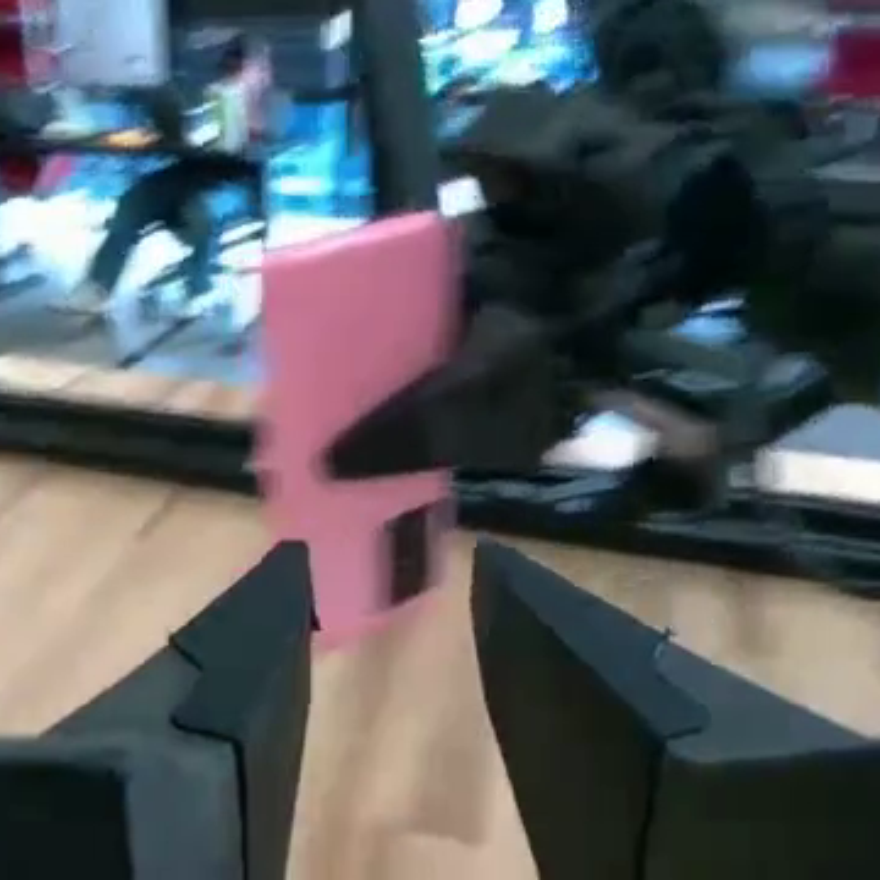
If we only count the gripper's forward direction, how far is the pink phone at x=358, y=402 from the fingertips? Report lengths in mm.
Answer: 149 millimetres.
